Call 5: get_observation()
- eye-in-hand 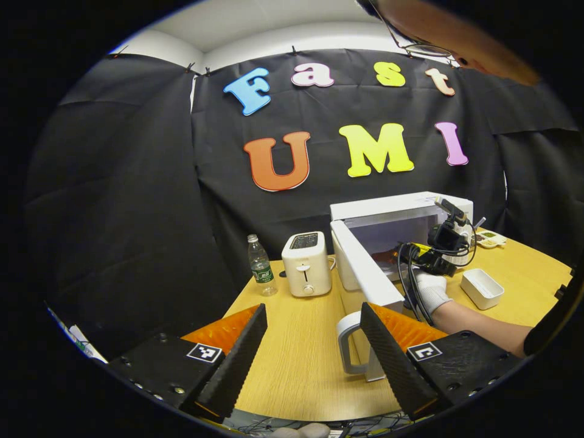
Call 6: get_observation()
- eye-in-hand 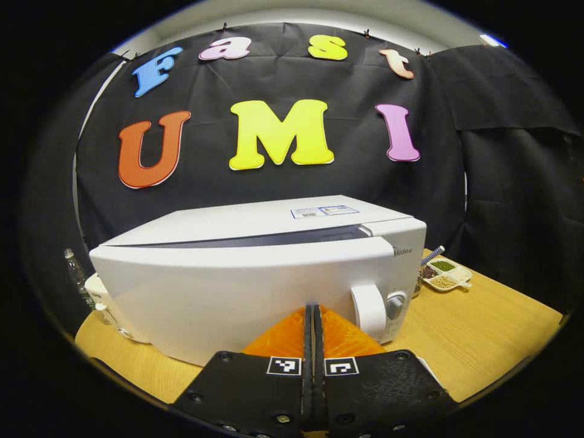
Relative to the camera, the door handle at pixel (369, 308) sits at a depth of 12.4 centimeters.
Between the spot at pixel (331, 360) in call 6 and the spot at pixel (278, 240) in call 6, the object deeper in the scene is the spot at pixel (278, 240) in call 6.
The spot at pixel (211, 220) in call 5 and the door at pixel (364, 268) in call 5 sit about 79.8 centimeters from each other.
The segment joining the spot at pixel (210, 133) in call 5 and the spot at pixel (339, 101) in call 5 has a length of 64.1 centimeters.
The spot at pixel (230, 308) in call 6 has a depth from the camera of 14.3 centimeters.
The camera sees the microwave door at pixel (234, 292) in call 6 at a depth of 13.9 centimeters.
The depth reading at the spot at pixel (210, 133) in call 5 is 79.7 centimeters.
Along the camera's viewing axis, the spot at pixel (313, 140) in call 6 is 60.0 centimeters out.
